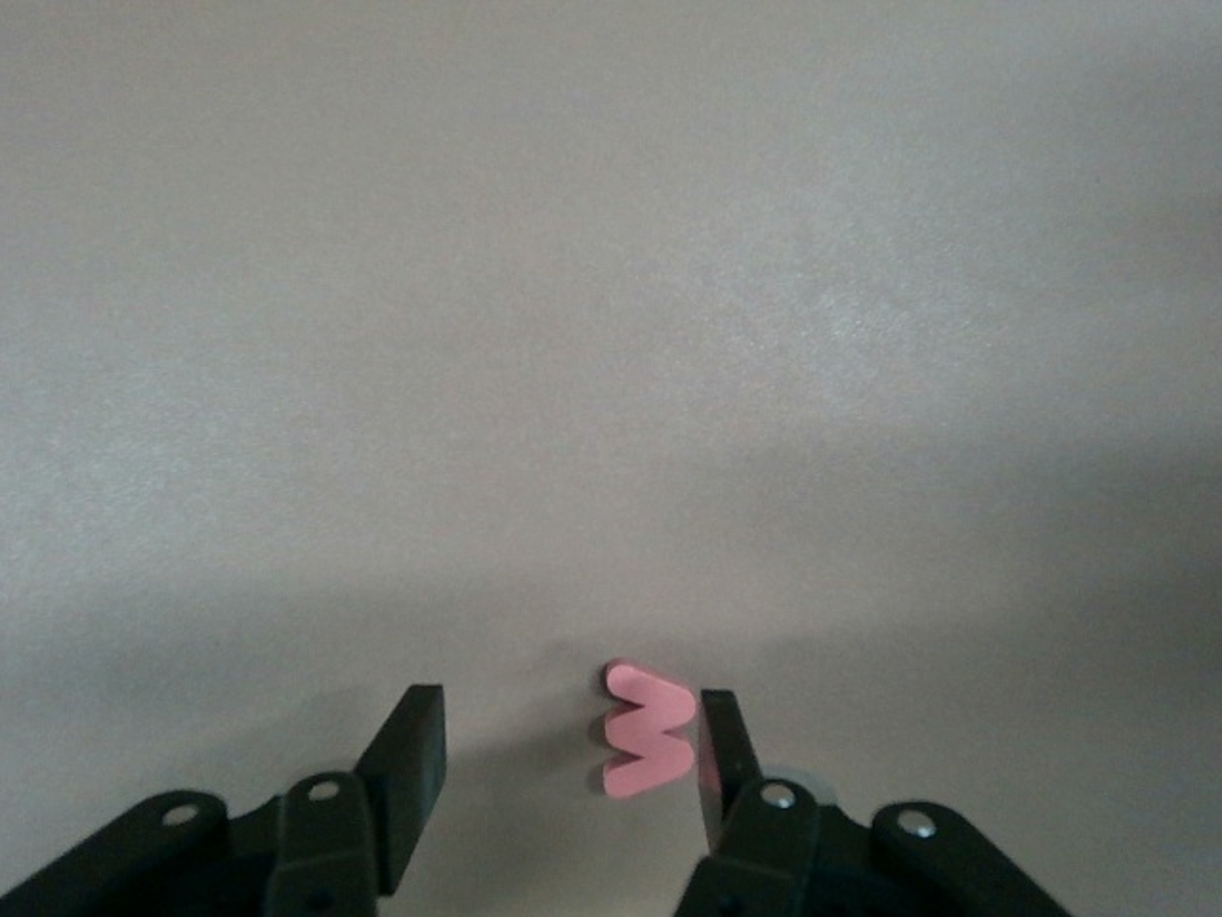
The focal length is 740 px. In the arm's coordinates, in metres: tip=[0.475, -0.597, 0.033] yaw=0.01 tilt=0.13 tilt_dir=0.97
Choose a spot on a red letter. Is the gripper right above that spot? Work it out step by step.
Red letter: pixel (648, 730)
Where the gripper would land: (569, 695)
Offset right in the image ≈ 0.021 m
Offset up in the image ≈ -0.008 m
Image right, in the arm's axes = (cos(yaw), sin(yaw)) = (cos(0.01), sin(0.01)) = (1.000, 0.010)
Image up, in the arm's axes = (-sin(yaw), cos(yaw)) = (-0.010, 1.000)
Move = offset right × image right + offset up × image up = 0.021 × (1.000, 0.010) + (-0.008) × (-0.010, 1.000) = (0.021, -0.008) m
Goal = tip + move = (0.475, -0.597) + (0.021, -0.008) = (0.496, -0.605) m
Length of the move = √(0.021² + (-0.008)²) = 0.022 m
Lined up (within 0.02 m)? 0.022 ≥ 0.02, so no
